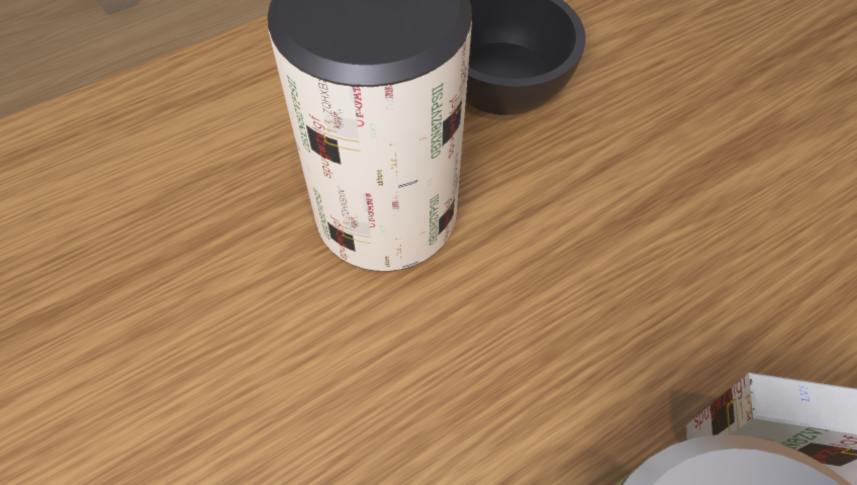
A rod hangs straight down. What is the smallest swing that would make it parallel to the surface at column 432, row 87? Approximately 0°
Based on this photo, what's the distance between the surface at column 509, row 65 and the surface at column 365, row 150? Approximately 6.7 inches
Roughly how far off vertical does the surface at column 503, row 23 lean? Approximately 23°
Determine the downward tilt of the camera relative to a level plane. Approximately 58°
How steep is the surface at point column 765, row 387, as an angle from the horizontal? Approximately 0°
